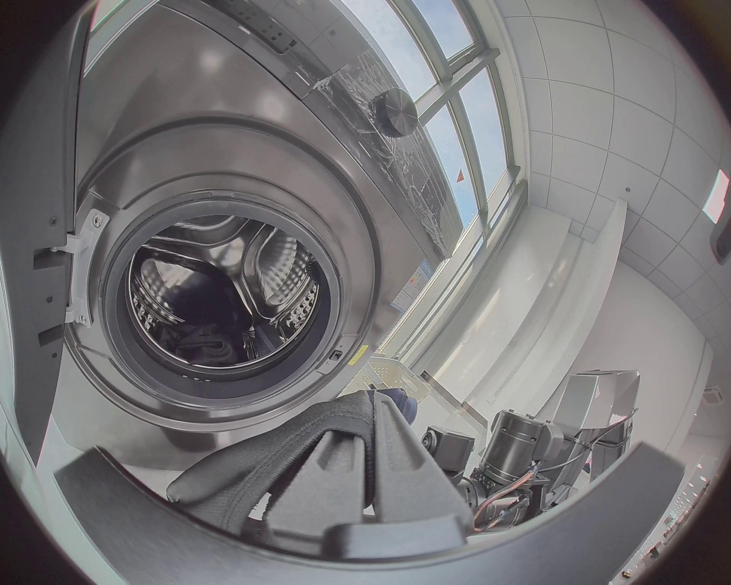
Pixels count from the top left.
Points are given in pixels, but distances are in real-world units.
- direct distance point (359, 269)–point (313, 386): 252 mm
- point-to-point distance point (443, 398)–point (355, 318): 2273 mm
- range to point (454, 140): 1192 mm
